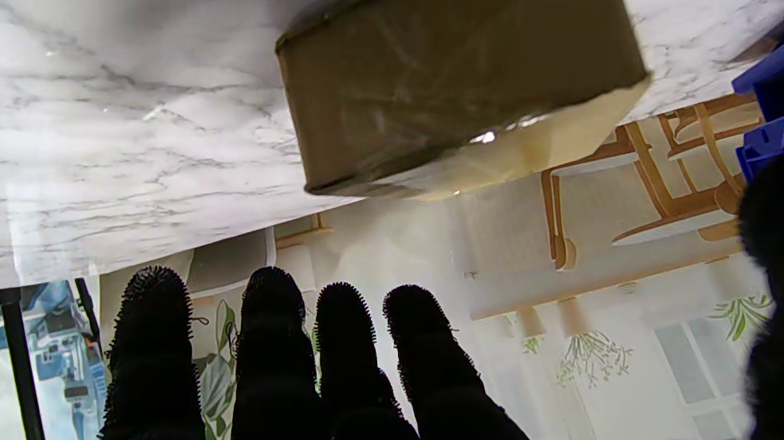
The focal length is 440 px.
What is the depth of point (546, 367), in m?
0.591
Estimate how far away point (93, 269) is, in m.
0.555
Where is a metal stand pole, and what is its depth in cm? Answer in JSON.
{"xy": [25, 370], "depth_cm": 51.1}
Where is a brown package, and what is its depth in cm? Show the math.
Location: (458, 62)
Edge pixels: (292, 118), (625, 5)
Span in the image = sqrt((625 - 292)^2 + (118 - 5)^2) = 352 px
Actual span ≈ 8.1 cm
Distance from the camera = focal length * actual span / span in the image = 440 * 8.1 / 352 = 10.1 cm
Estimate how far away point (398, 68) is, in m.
0.104
